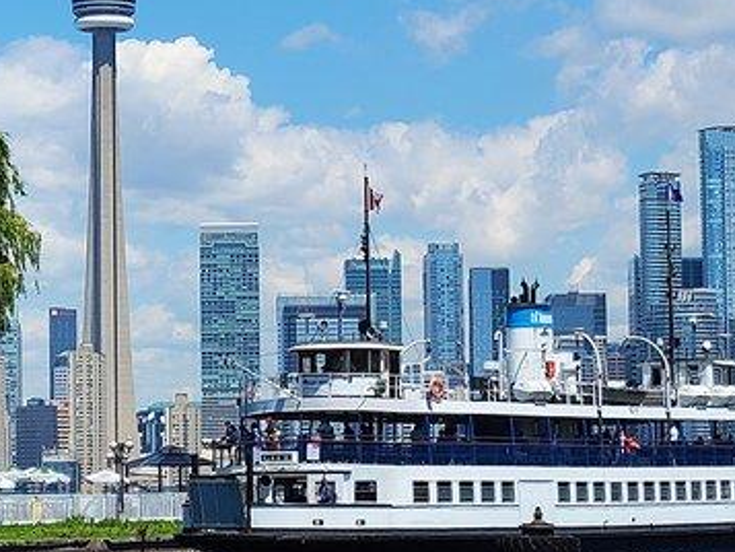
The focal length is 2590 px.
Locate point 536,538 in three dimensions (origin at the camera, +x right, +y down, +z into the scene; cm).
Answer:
(392, 609, 6003)

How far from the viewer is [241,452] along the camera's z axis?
77.8 meters

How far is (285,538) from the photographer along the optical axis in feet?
246

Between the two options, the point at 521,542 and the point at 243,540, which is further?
the point at 243,540

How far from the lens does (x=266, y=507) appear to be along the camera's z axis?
75.6 meters

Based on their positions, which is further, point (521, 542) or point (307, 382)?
point (307, 382)

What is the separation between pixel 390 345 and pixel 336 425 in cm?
342

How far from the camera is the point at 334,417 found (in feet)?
255

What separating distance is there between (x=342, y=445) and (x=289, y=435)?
2.53m

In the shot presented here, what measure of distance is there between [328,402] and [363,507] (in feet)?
11.3

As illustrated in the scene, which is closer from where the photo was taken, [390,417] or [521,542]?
[521,542]

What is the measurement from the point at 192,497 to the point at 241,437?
3313 mm

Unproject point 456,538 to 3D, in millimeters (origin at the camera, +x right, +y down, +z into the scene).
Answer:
(2683, 7954, 78472)

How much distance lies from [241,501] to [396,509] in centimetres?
464

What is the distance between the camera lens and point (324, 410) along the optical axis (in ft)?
253

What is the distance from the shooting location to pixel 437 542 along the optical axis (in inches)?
3073

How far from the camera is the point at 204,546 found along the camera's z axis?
76757 mm

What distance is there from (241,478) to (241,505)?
0.79 metres

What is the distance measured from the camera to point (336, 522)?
76008 mm

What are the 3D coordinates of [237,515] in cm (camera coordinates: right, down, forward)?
(-383, 709, 7672)

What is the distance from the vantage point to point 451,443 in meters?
79.4
